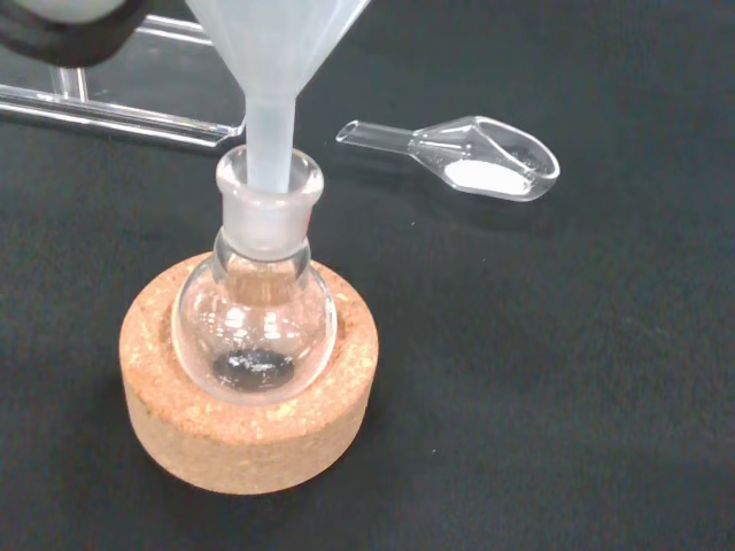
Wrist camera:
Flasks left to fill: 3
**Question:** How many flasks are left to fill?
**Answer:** There are 3 flasks left to fill.

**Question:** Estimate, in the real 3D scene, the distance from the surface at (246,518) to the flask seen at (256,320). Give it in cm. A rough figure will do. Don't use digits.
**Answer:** six centimetres

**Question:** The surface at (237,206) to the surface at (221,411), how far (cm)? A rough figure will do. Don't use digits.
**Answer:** six centimetres

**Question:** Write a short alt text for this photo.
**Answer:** A funnel sits in a glass flask on a cork ring, with a glass scoop of white powder nearby on a black surface.

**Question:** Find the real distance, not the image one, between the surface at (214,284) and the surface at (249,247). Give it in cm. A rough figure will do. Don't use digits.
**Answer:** two centimetres

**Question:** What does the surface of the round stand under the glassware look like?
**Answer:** Speckled, grainy cork

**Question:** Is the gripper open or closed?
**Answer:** It isn't possible to tell, because only a blurry dark part shows at the top left corner.

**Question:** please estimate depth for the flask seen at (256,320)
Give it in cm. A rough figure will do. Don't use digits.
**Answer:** nineteen centimetres

